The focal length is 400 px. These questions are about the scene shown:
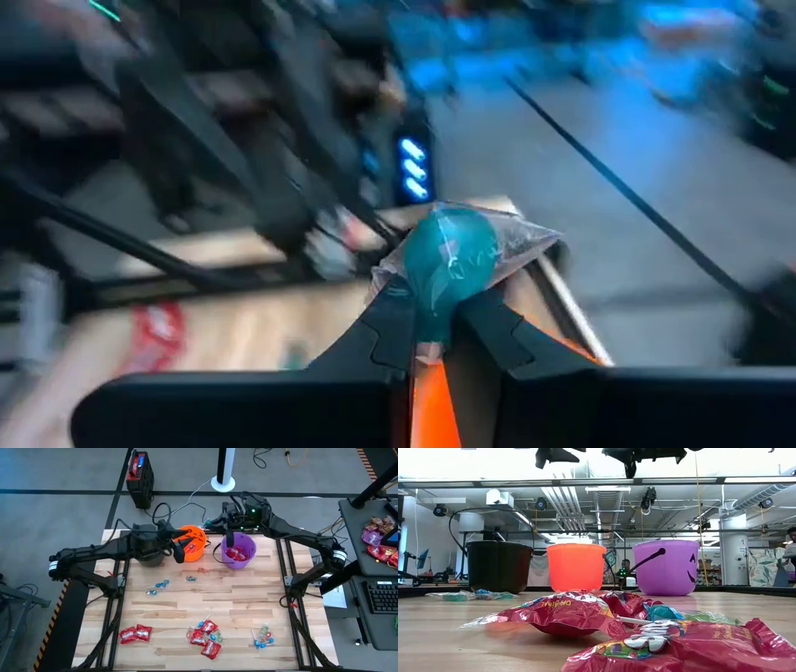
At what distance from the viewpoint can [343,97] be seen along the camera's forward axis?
22.0 centimetres

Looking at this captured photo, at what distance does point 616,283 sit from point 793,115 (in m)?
1.767

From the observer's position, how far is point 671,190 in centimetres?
232.0

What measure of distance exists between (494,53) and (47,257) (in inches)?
165.99

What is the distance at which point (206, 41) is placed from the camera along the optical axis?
0.631 feet

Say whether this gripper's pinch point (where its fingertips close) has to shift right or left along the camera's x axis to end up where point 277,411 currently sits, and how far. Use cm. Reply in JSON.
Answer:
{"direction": "left", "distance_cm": 2.0}

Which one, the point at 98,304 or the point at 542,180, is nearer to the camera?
the point at 98,304

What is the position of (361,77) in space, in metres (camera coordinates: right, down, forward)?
(-0.020, -0.081, 0.230)

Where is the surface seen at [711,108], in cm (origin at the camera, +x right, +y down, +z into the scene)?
(256.6, -90.6, 324.6)

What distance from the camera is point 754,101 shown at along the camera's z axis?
2645 mm

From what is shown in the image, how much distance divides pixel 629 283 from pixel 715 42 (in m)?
3.134

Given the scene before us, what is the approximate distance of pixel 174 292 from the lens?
665 millimetres

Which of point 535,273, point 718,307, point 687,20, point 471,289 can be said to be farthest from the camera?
point 687,20

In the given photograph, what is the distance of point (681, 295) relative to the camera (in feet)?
5.438

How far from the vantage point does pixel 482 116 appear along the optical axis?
3.721m

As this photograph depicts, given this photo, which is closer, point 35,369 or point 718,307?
point 35,369

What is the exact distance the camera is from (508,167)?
9.242 feet

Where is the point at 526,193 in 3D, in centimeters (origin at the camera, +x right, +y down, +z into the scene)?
(80.1, -16.7, 248.1)

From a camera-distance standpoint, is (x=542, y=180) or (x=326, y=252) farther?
(x=542, y=180)

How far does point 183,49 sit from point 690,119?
390.0 cm

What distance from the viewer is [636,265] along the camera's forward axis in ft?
6.025

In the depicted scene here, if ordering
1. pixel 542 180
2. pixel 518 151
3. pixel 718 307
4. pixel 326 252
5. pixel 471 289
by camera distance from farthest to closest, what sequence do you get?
1. pixel 518 151
2. pixel 542 180
3. pixel 718 307
4. pixel 326 252
5. pixel 471 289

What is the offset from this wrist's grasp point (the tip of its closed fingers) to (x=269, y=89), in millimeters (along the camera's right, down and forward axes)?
(-74, -84, 92)

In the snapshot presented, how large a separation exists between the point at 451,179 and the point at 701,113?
7.208 feet

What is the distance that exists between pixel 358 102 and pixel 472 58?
4246 millimetres

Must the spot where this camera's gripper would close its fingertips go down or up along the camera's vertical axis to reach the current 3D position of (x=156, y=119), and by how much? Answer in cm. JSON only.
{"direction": "up", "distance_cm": 6.1}

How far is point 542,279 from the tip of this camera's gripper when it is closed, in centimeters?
55.4
